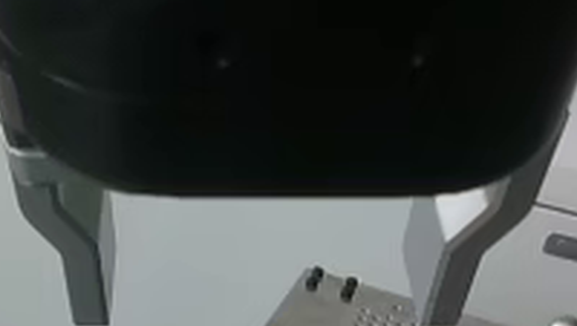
1. Find the distance between point (341, 212) and the camera.
A: 0.7 m
B: 1.2 m
B: 1.2 m
2. I want to know how far point (246, 304) is from the camera.
A: 1.3 m
B: 1.9 m
A: 1.3 m
3. Compute the depth of point (134, 269) in camera coordinates.
A: 0.8 m
B: 1.3 m
B: 1.3 m
4. Depth of point (367, 258) from the viewer?
A: 0.6 m
B: 1.2 m
B: 1.2 m
5. From where this photo was taken, how far away is point (486, 307)?
A: 1.2 m
B: 0.7 m
C: 0.4 m
D: 2.0 m
A: 1.2 m
6. Can you tell how far point (183, 238) is from the camera?
A: 1.3 m
B: 0.9 m
A: 1.3 m
7. Estimate the camera's range to point (489, 281).
A: 0.7 m
B: 1.2 m
C: 0.4 m
B: 1.2 m
8. Determine the distance from point (246, 304) to point (489, 281).
A: 0.3 m
B: 0.2 m
A: 0.3 m
